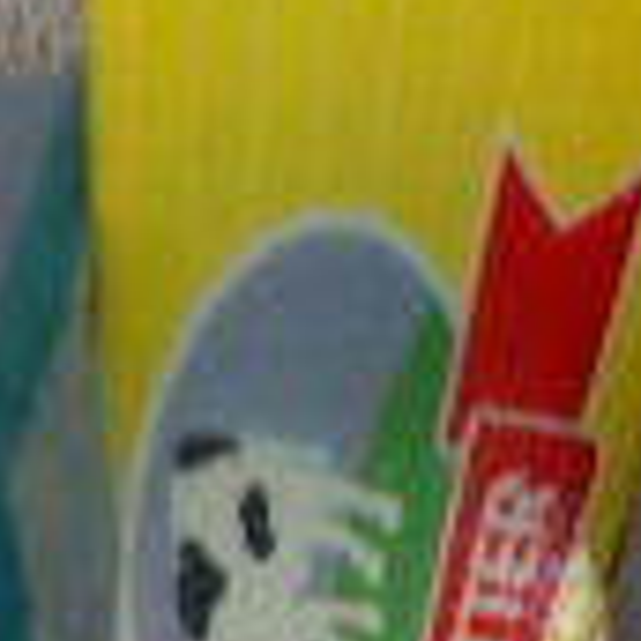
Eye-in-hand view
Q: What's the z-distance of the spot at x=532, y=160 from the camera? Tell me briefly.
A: 6.3 cm or so.
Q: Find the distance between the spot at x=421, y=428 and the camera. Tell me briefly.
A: Close to 7.1 cm.
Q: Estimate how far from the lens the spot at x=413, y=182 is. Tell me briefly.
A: Around 6.3 cm.
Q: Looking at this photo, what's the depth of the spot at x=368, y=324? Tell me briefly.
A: Estimated at 6.7 cm.
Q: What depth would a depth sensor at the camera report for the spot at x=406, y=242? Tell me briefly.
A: Roughly 6.4 cm from the viewpoint.
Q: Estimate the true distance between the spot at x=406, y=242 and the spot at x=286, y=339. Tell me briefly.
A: Close to 1.0 cm.
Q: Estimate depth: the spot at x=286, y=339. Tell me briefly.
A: 6.7 cm from the camera.
